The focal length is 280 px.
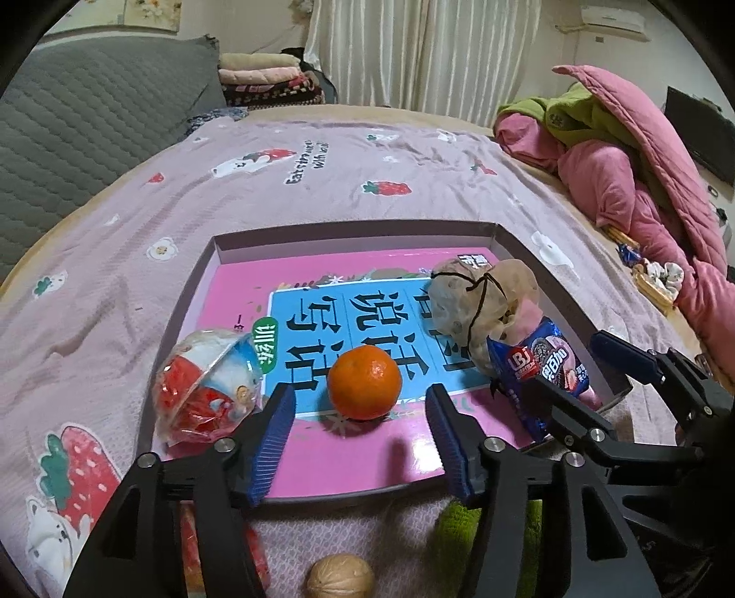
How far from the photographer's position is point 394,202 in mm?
365

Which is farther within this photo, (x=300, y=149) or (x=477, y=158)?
(x=477, y=158)

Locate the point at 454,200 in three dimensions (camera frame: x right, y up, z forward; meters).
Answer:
(0.139, 0.175, 0.392)

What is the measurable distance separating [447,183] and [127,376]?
508 millimetres

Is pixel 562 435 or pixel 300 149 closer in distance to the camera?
pixel 562 435

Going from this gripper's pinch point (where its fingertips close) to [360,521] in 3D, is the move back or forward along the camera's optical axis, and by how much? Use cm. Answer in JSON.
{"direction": "back", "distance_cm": 1.8}

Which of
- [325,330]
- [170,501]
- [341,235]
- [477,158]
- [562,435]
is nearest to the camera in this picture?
[170,501]

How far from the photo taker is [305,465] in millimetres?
130

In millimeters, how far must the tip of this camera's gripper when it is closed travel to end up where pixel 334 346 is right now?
61

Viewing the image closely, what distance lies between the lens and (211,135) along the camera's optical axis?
61.6cm

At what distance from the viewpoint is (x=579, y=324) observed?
183mm

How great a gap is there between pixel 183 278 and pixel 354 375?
203 millimetres

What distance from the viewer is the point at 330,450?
0.137 metres

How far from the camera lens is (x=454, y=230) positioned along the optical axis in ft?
0.915

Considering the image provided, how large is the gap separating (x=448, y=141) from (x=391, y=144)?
210 mm

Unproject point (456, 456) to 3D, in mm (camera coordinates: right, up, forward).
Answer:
(28, -41, 73)

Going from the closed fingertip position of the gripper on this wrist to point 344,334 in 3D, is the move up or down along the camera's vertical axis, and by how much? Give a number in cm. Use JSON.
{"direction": "up", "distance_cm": 2.2}

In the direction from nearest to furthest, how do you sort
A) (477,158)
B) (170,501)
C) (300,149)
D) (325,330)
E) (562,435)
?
(170,501) < (562,435) < (325,330) < (300,149) < (477,158)

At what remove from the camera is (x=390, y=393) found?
0.137 m

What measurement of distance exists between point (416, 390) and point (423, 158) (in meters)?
0.527

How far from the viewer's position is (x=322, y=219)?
1.047 ft

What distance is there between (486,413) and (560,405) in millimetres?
59

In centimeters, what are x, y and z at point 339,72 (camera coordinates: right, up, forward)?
(-20.8, 211.1, 179.5)

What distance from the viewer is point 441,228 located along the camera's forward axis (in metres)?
0.276

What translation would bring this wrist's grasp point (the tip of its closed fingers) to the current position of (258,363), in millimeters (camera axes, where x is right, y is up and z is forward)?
(-55, 9, 11)

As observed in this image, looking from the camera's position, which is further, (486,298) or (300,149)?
(300,149)

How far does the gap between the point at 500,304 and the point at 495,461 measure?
12.8 centimetres
